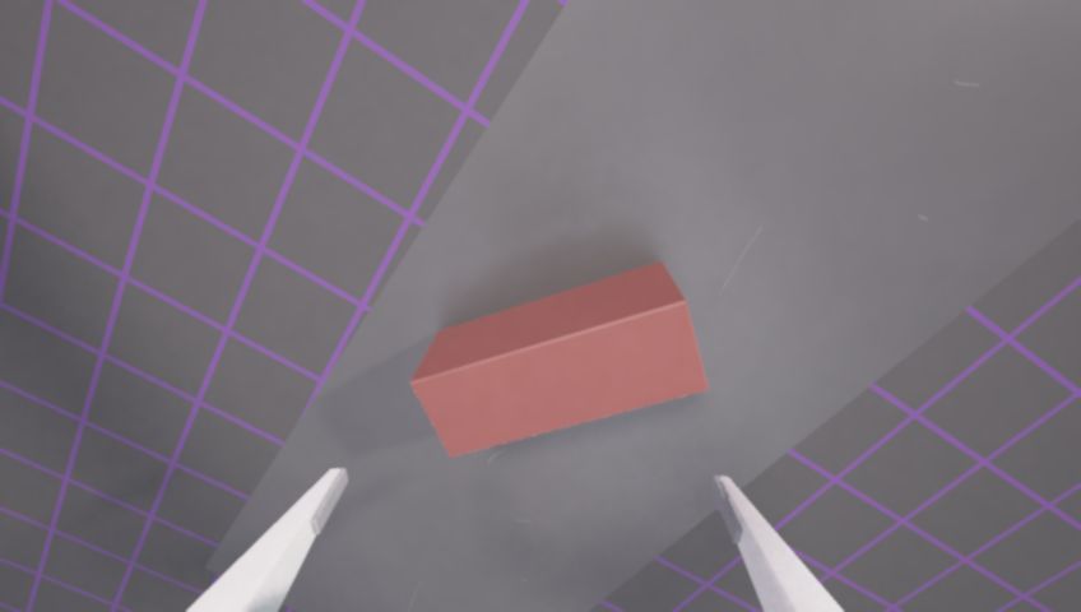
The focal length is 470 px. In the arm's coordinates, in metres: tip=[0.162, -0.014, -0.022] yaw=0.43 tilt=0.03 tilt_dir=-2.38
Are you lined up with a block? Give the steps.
Block: at (561, 361)
Going straight down, the gripper lands at: (536, 392)
Gap right in the image ~ 0.008 m
Gap up in the image ~ 0.014 m
Image right, in the arm's axes = (cos(yaw), sin(yaw)) = (cos(0.43), sin(0.43)) = (0.909, 0.417)
Image up, in the arm's axes = (-sin(yaw), cos(yaw)) = (-0.417, 0.909)
Move = gap right * image right + gap up * image up = 0.008 * (0.909, 0.417) + 0.014 * (-0.417, 0.909) = (0.001, 0.016) m
Goal = tip + move = (0.162, -0.014) + (0.001, 0.016) = (0.163, 0.002) m
Distance to move = sqrt(0.001**2 + 0.016**2) = 0.016 m
Lined up (within 0.02 m)? 0.016 < 0.02, so yes
